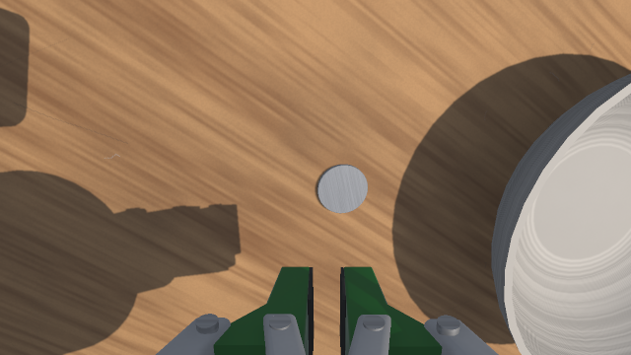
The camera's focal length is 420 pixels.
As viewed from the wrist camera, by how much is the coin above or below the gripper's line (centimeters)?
0.8 centimetres up
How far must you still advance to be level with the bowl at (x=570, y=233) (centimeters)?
approx. 8.5 centimetres
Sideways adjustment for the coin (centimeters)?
0.7 centimetres to the right
